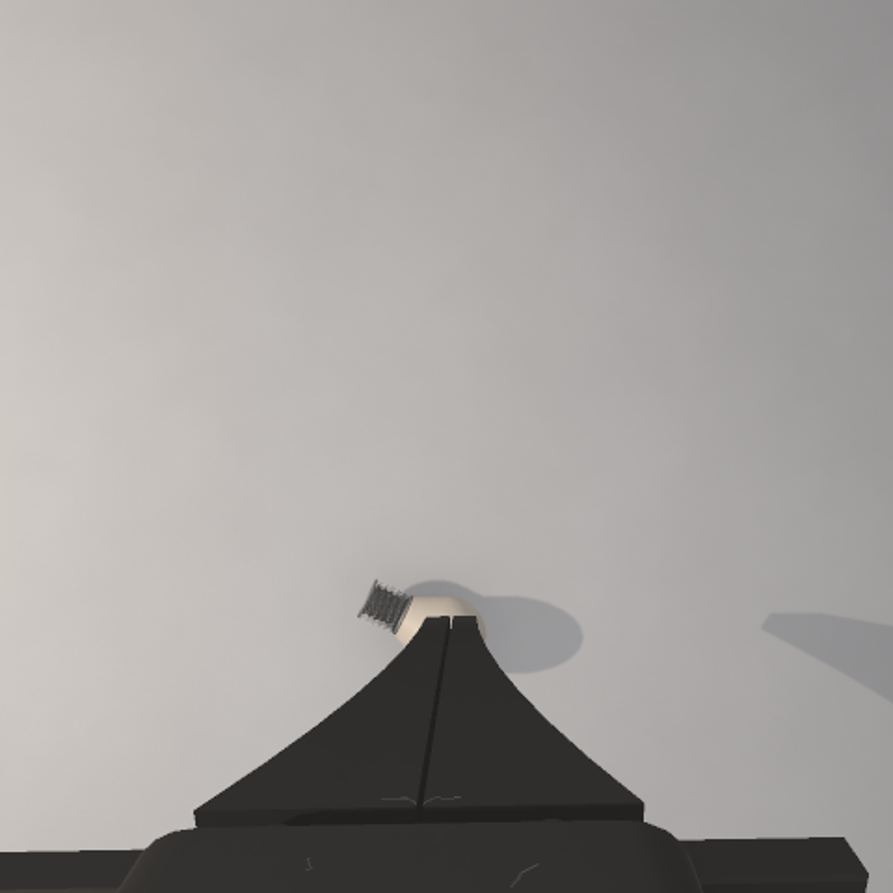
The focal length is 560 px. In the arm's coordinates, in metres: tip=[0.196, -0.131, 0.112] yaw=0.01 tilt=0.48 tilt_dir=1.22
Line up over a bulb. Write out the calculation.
Bulb: pixel (413, 611)
Spot straight below the gripper: (436, 609)
Gap right in the picture ≈ -0.007 m
Gap up in the picture ≈ -0.001 m
Picture right, in the arm's axes = (cos(yaw), sin(yaw)) = (cos(0.01), sin(0.01)) = (1.000, 0.010)
Picture up, in the arm's axes = (-sin(yaw), cos(yaw)) = (-0.010, 1.000)
Move = gap right · picture right + gap up · picture up = -0.007 · (1.000, 0.010) + (-0.001) · (-0.010, 1.000) = (-0.007, -0.001) m
New position = tip + move = (0.196, -0.131) + (-0.007, -0.001) = (0.189, -0.132) m
Distance to move = √((-0.007)² + (-0.001)²) = 0.007 m
Lined up already (within 0.02 m)? 0.007 < 0.02, so yes
